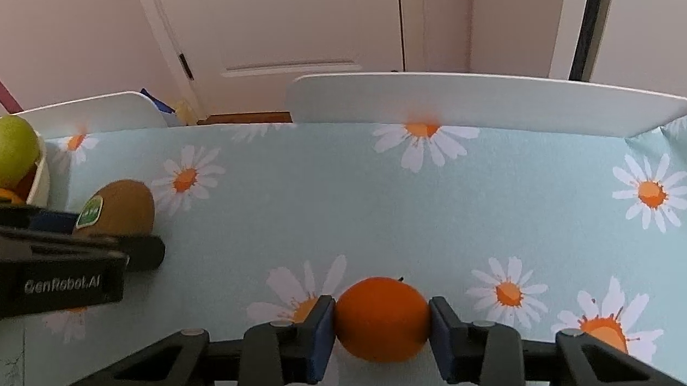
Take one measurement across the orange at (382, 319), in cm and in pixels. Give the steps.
Real size ≈ 2.9 cm
Opposite edges: (382, 276), (382, 362)
Size in pixels = 362 − 276 = 86 px
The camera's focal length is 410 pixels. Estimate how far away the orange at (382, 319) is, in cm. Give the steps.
Depth = focal length × real size ÷ size in pixels = 410 × 2.9 ÷ 86 = 13.8 cm
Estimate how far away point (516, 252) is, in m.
0.193
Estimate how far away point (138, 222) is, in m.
0.190
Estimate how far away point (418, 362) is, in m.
0.167
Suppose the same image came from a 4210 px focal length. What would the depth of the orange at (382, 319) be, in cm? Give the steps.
Depth = focal length × real size ÷ size in pixels = 4210 × 2.9 ÷ 86 = 142.0 cm
